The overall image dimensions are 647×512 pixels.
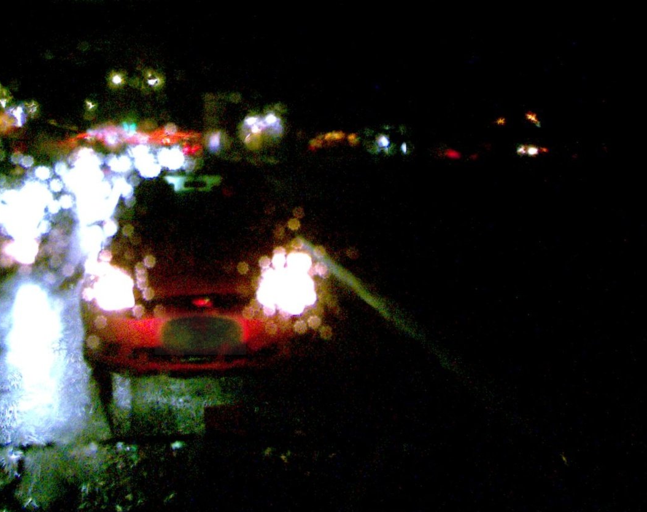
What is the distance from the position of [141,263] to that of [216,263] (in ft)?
1.77

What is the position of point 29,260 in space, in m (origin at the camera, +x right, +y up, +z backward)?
(-4.32, -0.15, -7.74)

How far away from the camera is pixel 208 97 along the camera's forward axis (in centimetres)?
3957

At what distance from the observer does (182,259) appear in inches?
153

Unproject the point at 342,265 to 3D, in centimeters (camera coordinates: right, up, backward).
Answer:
(20, -11, -730)

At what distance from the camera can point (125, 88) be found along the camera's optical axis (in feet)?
237

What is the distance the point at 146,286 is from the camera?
3.63 meters

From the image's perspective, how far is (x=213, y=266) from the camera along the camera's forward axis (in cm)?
385

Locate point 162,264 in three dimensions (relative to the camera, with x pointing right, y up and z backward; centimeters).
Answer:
(-111, -8, -381)

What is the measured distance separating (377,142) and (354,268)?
59.5 meters

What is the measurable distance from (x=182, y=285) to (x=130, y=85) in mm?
77648

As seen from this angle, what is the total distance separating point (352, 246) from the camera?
28.0 ft

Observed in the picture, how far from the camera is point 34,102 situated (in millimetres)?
65342

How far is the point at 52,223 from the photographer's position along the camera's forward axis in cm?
855

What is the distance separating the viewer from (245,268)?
13.0ft
